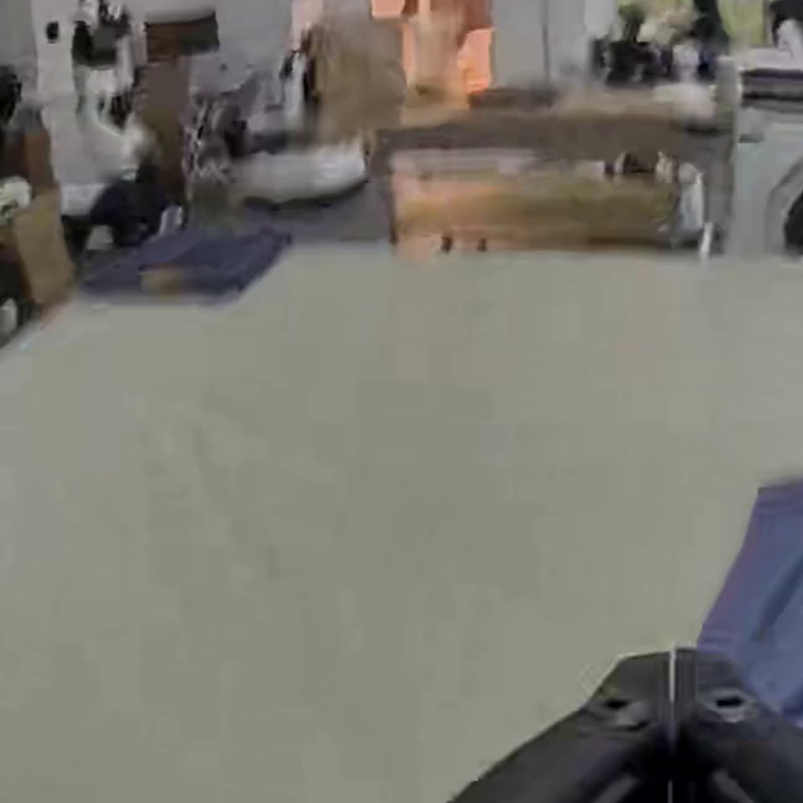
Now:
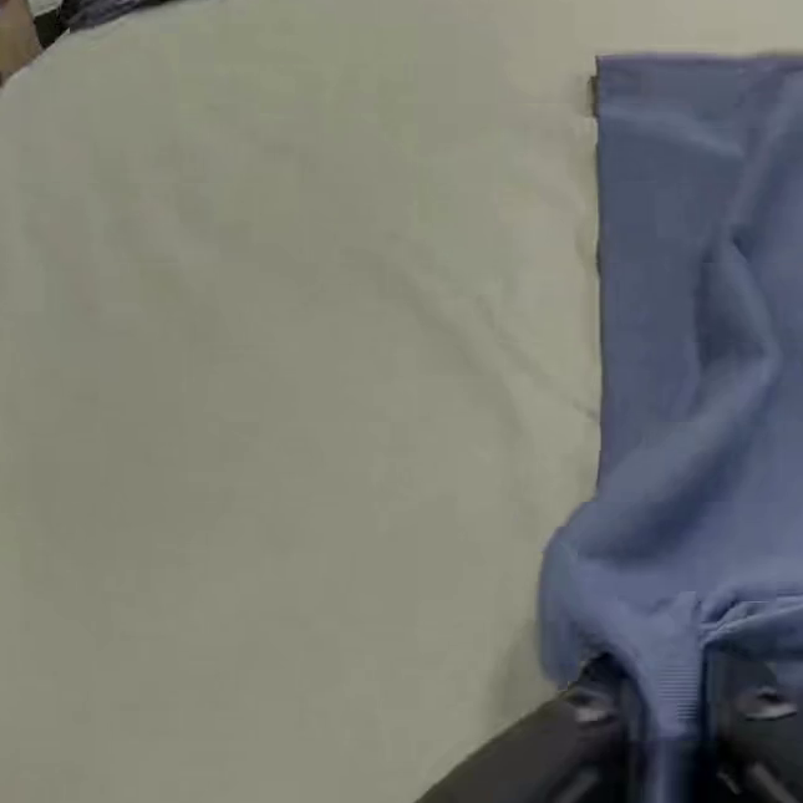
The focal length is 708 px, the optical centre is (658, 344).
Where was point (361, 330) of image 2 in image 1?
[331, 777]
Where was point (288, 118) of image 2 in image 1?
[276, 504]
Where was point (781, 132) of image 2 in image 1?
[721, 599]
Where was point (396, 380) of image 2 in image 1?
out of view
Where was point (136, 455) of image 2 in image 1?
out of view
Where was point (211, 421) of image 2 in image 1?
out of view
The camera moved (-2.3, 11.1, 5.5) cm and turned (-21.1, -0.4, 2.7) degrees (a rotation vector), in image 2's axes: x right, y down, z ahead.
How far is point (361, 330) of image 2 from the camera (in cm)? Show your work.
Same point in image 1: (331, 777)
Lens distortion: too large to triangulate
Estimated depth ~ 29.2 cm
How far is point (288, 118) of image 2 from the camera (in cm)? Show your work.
Same point in image 1: (276, 504)
Lens distortion: too large to triangulate
Estimated depth ~ 43.5 cm
